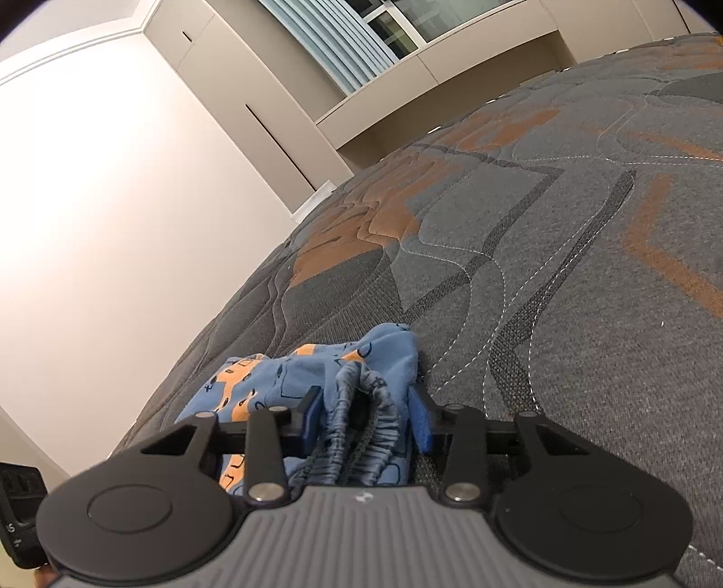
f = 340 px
By what amount is the white wall at (113, 226) deeper than the point at (393, 172)? about 0.44m
What's the depth of the point at (443, 71) in this frame? about 1.21m
From this vantage point, how far off is the pants at (289, 375)? about 0.16m
Depth to the point at (354, 43), please. about 1.54m
closest to cam between the point at (246, 276) and the point at (490, 144)? the point at (490, 144)
